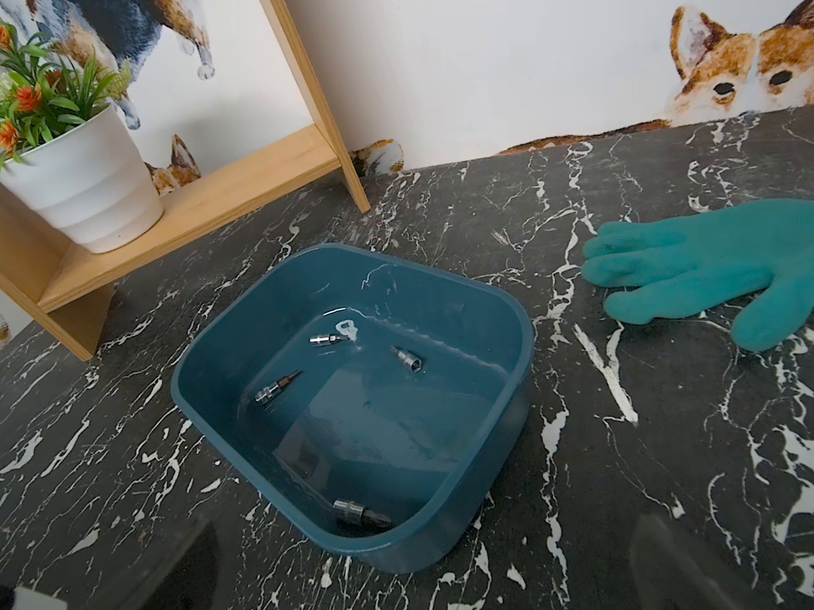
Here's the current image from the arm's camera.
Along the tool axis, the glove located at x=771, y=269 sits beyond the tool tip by 199 mm.
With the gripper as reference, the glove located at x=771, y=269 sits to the right.
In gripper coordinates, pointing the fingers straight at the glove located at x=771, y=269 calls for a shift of 221 mm right and 31 mm down.
